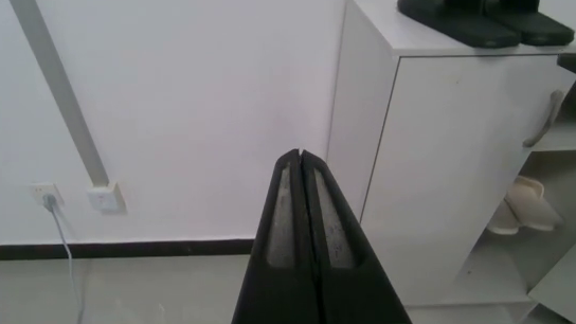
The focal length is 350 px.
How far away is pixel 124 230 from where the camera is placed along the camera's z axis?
793 mm

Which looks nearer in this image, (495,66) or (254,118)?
(495,66)

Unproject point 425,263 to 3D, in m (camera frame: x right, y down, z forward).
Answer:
(0.241, 0.179, 0.609)

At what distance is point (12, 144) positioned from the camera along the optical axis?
63.4cm

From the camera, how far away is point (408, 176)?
46.2 centimetres

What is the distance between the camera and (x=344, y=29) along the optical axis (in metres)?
0.549

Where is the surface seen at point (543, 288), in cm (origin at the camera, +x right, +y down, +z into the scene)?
(51.1, 25.3, 69.3)

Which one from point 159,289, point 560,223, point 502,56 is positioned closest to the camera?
point 502,56

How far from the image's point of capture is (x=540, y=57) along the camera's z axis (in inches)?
14.94

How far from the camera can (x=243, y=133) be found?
66.9cm

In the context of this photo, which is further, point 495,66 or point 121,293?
point 121,293

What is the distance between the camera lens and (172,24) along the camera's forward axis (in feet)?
1.784

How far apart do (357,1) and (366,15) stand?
0.068 meters

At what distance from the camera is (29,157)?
0.652 meters

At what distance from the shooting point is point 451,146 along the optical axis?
0.439 m

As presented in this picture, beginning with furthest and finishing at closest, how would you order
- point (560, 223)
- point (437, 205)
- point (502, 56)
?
point (560, 223) → point (437, 205) → point (502, 56)

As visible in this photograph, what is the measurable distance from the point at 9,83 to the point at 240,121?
0.402 metres

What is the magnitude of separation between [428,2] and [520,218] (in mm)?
468

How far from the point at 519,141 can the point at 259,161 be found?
44.2 cm

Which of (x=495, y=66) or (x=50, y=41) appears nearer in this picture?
(x=495, y=66)

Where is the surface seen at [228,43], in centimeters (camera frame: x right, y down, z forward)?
(-10.0, -19.5, 57.1)

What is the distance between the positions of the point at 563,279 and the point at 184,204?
0.772m

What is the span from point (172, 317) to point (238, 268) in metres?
0.189
